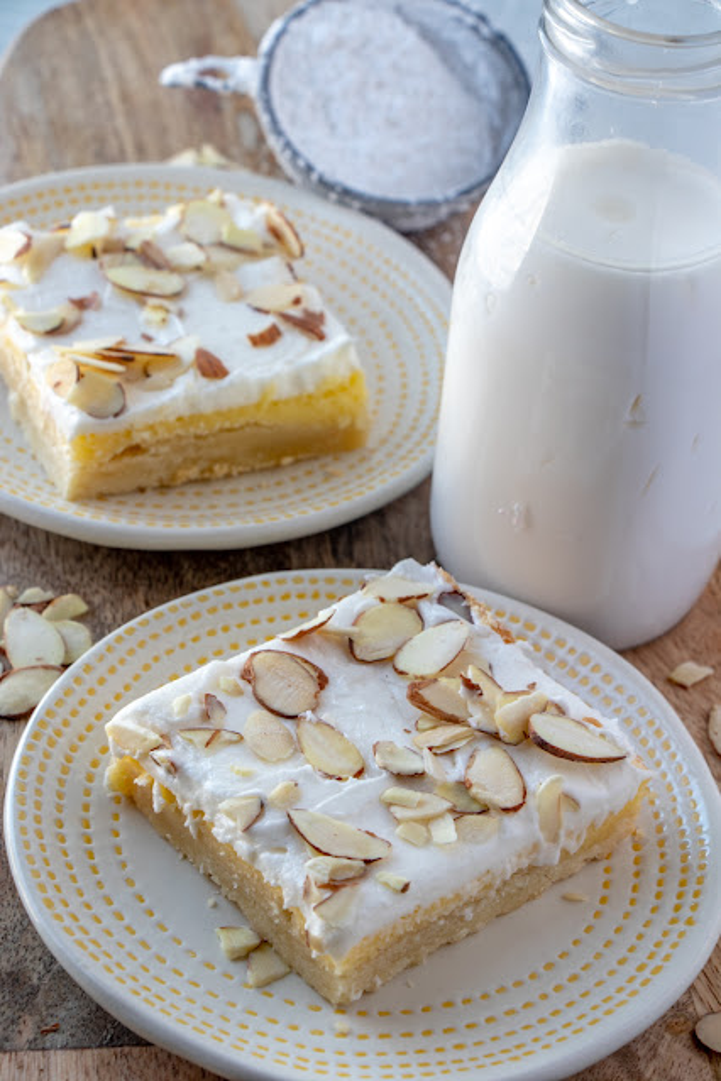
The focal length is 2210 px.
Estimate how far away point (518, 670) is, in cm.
45.2
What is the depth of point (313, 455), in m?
0.540
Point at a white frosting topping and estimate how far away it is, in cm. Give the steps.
Pixel: (359, 799)
Edges: (110, 743), (633, 794)
Apparent size = √((633 − 110)² + (794 − 743)²) = 525 px
Physical size ≈ 10.1 cm
Depth = focal length × physical size ÷ apparent size = 2210 × 10.1 ÷ 525 = 42.5 cm
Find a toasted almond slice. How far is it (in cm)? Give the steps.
Pixel: (337, 836)
Edges: (288, 817), (386, 855)
Apparent size = √((386 − 288)² + (855 − 817)²) = 105 px
Physical size ≈ 1.9 cm
Depth = focal length × physical size ÷ apparent size = 2210 × 1.9 ÷ 105 = 40.0 cm
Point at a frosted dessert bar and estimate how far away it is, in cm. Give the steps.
Pixel: (376, 779)
Edges: (112, 784), (645, 773)
Apparent size = √((645 − 112)² + (784 − 773)²) = 533 px
Physical size ≈ 10.3 cm
Depth = focal length × physical size ÷ apparent size = 2210 × 10.3 ÷ 533 = 42.7 cm
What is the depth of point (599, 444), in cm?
45.6
